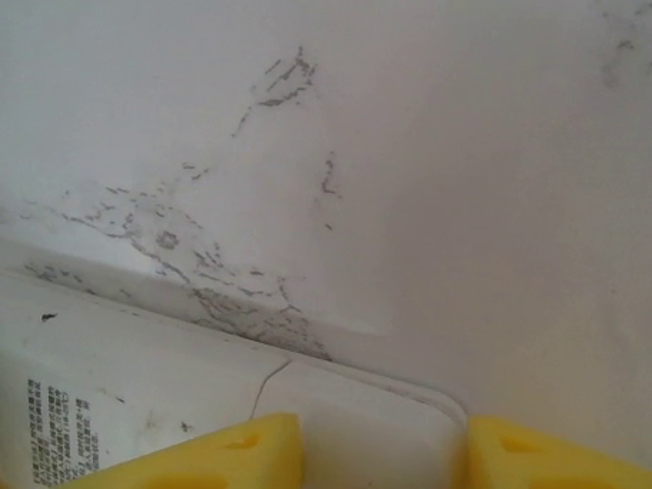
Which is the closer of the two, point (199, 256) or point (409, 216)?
Point (409, 216) is the nearer one.
